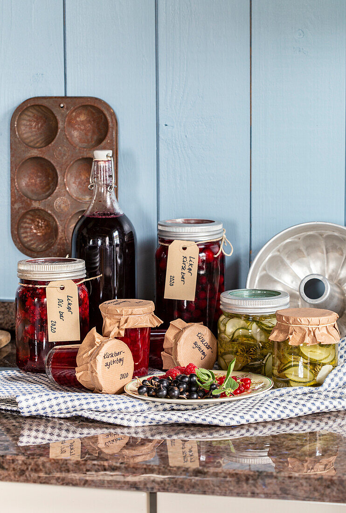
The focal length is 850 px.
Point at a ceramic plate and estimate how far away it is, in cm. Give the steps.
Pixel: (253, 390)
Edges: (127, 393), (272, 385)
Apparent span = sqrt((272 - 127)^2 + (393 - 385)^2) = 145 px
Physical span: about 18.4 cm
Distance = focal length * physical span / apparent span = 850 * 18.4 / 145 = 107.9 cm
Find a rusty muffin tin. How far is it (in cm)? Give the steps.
Pixel: (55, 167)
Edges: (32, 256), (73, 96)
Apparent span = sqrt((73 - 32)^2 + (256 - 96)^2) = 165 px
Physical span: about 26.5 cm
Distance = focal length * physical span / apparent span = 850 * 26.5 / 165 = 136.5 cm
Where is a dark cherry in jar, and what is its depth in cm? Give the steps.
Pixel: (202, 285)
Edges: (188, 321), (201, 220)
Apparent span = sqrt((201 - 188)^2 + (321 - 220)^2) = 102 px
Physical span: about 14.7 cm
Distance = focal length * physical span / apparent span = 850 * 14.7 / 102 = 122.5 cm
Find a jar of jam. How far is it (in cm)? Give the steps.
Pixel: (38, 307)
Edges: (26, 370), (57, 258)
Apparent span = sqrt((57 - 26)^2 + (370 - 258)^2) = 116 px
Physical span: about 16.0 cm
Distance = focal length * physical span / apparent span = 850 * 16.0 / 116 = 117.2 cm
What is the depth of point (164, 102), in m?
1.323
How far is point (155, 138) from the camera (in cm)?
133.3
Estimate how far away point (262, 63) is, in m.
1.287
